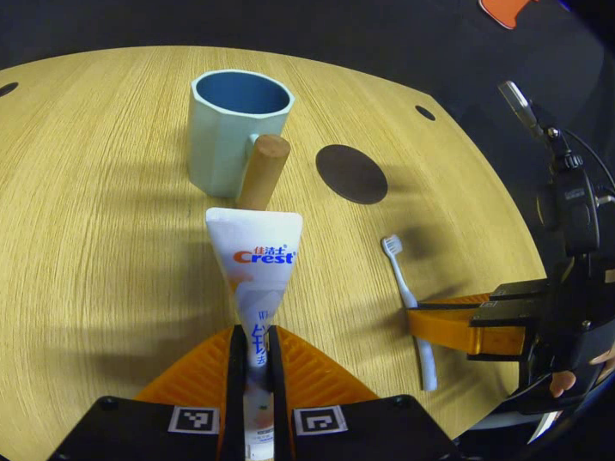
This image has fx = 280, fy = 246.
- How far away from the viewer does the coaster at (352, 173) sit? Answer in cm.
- It's roughly 32.1 cm from the lens.
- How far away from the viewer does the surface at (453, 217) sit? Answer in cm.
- It's roughly 36.4 cm from the lens.
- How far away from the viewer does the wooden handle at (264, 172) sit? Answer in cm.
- It's roughly 17.6 cm from the lens.
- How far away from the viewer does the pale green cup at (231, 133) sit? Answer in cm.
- It's roughly 17.9 cm from the lens.
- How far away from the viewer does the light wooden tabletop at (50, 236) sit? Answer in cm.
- It's roughly 15.5 cm from the lens.
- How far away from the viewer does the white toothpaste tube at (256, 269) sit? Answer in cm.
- It's roughly 13.5 cm from the lens.
